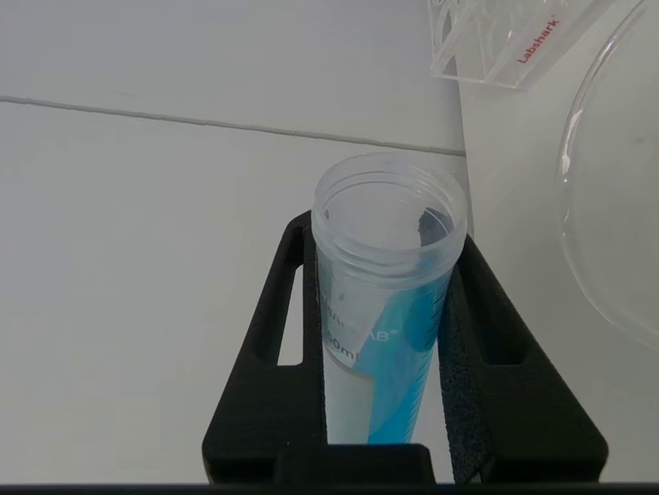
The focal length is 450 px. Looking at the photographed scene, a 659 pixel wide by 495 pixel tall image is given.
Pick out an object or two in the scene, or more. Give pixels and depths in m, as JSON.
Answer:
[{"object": "tilted blue-pigment tube", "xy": [386, 287], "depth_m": 0.096}]

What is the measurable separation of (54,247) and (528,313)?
35.0cm

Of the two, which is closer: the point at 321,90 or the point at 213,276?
the point at 213,276

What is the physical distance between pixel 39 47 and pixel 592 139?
42.5cm

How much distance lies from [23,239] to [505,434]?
364 mm

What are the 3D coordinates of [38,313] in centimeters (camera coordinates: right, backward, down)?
(-20.3, -31.5, 4.6)

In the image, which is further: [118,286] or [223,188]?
[223,188]

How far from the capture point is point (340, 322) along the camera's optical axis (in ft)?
0.35

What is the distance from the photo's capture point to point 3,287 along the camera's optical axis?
317 mm

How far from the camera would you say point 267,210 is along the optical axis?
1.205ft

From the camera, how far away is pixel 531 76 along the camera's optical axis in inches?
11.83

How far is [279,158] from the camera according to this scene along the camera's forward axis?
384mm

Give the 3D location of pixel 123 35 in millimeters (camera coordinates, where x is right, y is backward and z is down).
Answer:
(-179, -390, -185)

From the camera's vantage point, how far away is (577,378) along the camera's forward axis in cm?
27.6

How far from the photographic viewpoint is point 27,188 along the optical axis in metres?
0.34

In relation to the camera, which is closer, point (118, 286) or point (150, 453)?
point (150, 453)

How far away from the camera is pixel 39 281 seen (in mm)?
322

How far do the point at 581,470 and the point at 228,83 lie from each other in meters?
0.40
